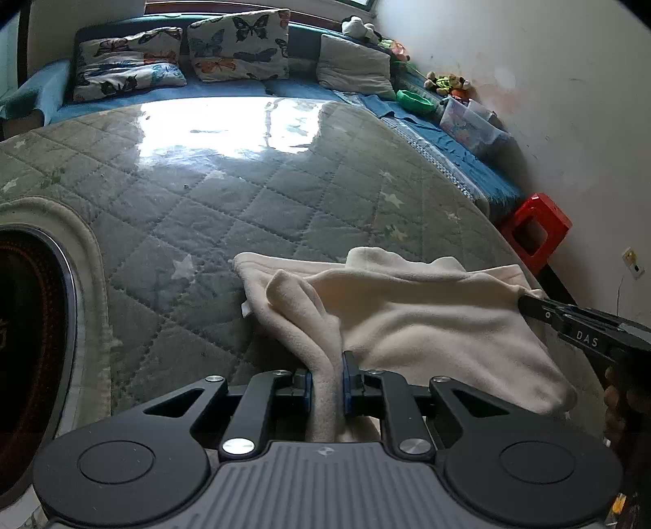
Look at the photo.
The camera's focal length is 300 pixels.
I'd like the distance from the camera to the cream fleece garment at x=407, y=318. Give it in cm. Format: JSON -> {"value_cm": 19.7}
Along the viewing direction, how far away is the counter at x=243, y=203 in cm? Format: JSON -> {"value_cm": 24.9}
Which is farther away in this picture, point x=205, y=116 or point x=534, y=259? Format: JSON -> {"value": "point x=534, y=259"}
